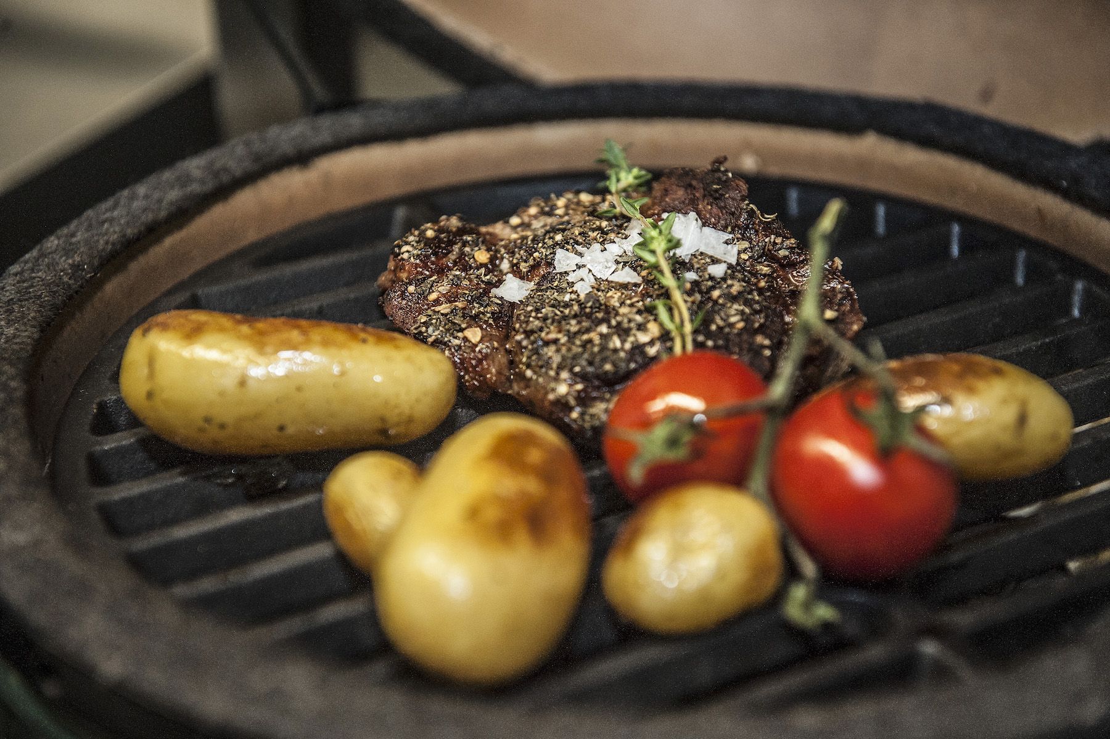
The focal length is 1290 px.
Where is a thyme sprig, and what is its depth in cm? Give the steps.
Position in the image: (650, 245)
Opposite edges: (608, 139), (693, 350)
Size in the image = sqrt((693 - 608)^2 + (350 - 139)^2) = 227 px
Physical size: about 5.9 cm
Depth = focal length * physical size / size in the image = 1290 * 5.9 / 227 = 33.5 cm
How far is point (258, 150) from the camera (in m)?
0.441
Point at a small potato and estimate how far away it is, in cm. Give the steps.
Position in the image: (280, 384)
Opposite edges: (120, 374), (453, 394)
Size in the image = sqrt((453 - 120)^2 + (394 - 374)^2) = 334 px
Physical size: about 8.2 cm
Depth = focal length * physical size / size in the image = 1290 * 8.2 / 334 = 31.7 cm
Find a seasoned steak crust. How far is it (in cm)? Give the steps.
Position in the image: (612, 315)
Opposite edges: (385, 308), (851, 288)
Size in the image = sqrt((851 - 385)^2 + (308 - 288)^2) = 466 px
Physical size: about 12.8 cm
Depth = focal length * physical size / size in the image = 1290 * 12.8 / 466 = 35.4 cm
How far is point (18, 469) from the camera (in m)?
0.307
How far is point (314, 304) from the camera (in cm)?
39.2
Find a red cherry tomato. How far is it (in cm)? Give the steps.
Position in the image: (858, 490)
Opposite edges: (785, 424), (925, 555)
Size in the image = sqrt((925 - 785)^2 + (555 - 424)^2) = 192 px
Physical size: about 4.1 cm
Depth = focal length * physical size / size in the image = 1290 * 4.1 / 192 = 27.5 cm
